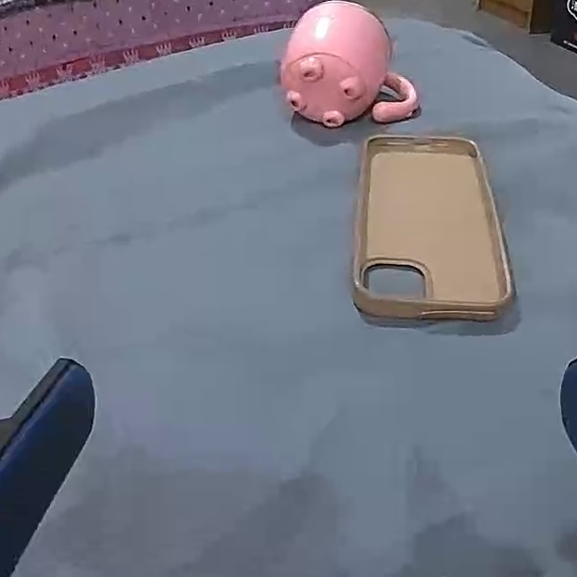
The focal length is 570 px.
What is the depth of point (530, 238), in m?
0.30
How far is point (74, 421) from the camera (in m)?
0.10
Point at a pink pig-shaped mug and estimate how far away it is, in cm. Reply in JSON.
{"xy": [339, 65], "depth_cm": 37.6}
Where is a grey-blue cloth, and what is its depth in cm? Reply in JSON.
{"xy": [158, 282], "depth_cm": 27.5}
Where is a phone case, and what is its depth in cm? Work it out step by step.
Location: (432, 227)
Edges: (354, 227), (502, 232)
Apparent size = √((502 - 354)² + (232 - 227)²) = 148 px
Physical size ≈ 7.8 cm
Depth = focal length · physical size / apparent size = 570 · 7.8 / 148 = 30.0 cm
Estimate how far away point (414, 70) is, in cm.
48.0
